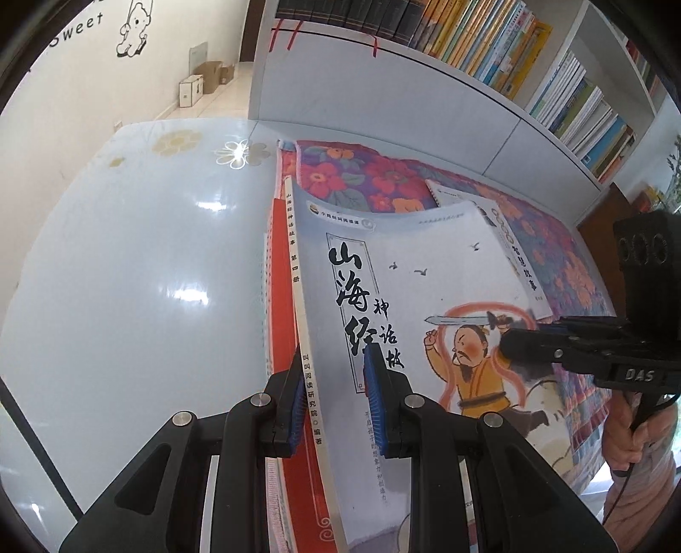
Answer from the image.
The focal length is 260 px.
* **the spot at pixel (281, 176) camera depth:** 28.7 centimeters
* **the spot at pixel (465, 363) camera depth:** 14.3 centimeters
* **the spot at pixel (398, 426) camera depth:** 7.1 centimeters
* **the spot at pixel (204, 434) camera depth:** 6.3 centimeters
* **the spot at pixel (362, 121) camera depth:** 39.4 centimeters
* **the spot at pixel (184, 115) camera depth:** 164.4 centimeters
